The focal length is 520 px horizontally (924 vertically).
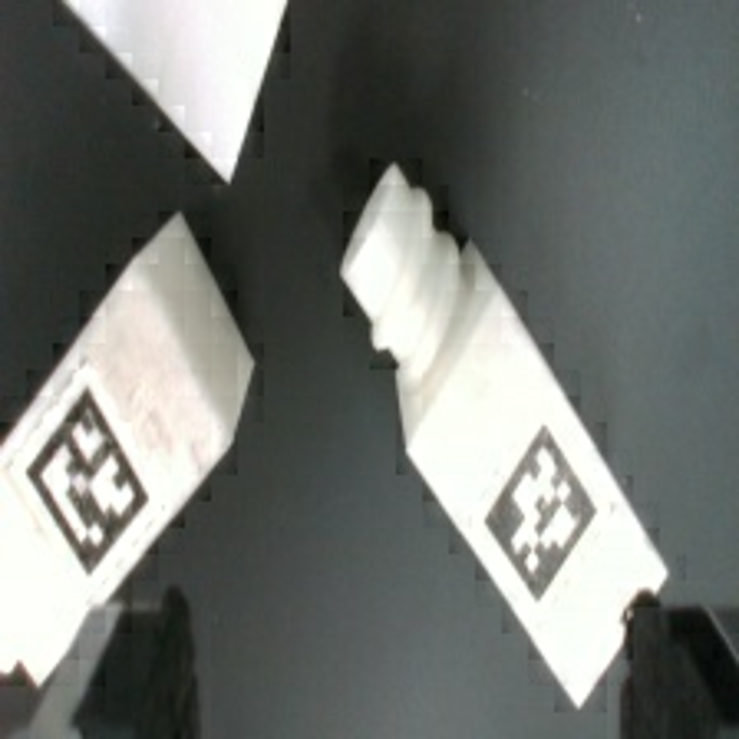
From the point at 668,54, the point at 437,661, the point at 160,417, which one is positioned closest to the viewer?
the point at 160,417

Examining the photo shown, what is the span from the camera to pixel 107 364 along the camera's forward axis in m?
0.12

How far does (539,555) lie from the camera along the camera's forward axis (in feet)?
0.42

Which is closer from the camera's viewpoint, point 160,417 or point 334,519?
point 160,417

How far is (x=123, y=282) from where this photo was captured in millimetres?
114

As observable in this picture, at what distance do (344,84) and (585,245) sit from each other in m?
0.07

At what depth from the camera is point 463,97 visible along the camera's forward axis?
139mm

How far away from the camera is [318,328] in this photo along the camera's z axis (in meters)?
0.15

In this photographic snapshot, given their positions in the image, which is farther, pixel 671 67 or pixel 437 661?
pixel 437 661

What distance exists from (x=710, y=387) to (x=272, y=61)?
139 mm

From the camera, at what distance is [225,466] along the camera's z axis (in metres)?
0.15

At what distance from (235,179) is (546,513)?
93mm

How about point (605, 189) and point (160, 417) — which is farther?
point (605, 189)

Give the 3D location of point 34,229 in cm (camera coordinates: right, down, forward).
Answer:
(-9.1, -2.0, 14.0)

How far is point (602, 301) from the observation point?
15.1 cm

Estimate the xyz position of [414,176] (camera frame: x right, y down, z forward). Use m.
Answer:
(0.011, -0.029, 0.142)

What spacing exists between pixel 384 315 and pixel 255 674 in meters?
0.09

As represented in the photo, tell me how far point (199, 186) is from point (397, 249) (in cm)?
5.7

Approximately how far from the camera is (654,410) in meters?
0.16

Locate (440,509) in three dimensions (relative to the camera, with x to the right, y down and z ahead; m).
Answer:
(0.020, 0.025, 0.161)

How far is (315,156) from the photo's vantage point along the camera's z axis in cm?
14.0

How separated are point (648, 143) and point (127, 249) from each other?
0.14 m

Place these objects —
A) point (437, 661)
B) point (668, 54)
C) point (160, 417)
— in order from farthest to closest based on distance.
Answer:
point (437, 661) → point (668, 54) → point (160, 417)
